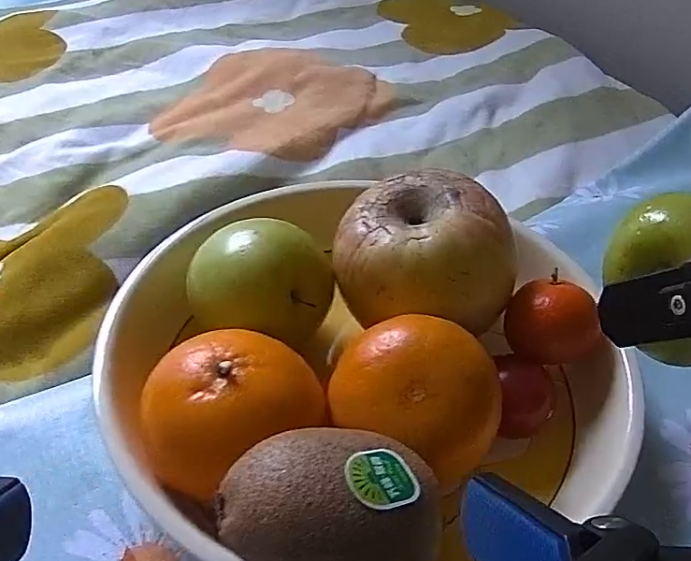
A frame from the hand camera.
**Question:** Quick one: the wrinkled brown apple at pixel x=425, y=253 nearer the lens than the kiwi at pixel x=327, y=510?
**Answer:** No.

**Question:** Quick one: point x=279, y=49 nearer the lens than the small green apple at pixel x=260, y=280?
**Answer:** No.

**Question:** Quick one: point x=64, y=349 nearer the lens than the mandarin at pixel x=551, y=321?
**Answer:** No.

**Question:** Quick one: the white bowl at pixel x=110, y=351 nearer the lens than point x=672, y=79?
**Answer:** Yes.

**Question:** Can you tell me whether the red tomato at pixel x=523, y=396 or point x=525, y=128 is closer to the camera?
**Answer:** The red tomato at pixel x=523, y=396.

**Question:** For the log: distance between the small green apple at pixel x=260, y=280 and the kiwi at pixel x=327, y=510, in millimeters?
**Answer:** About 103 millimeters.

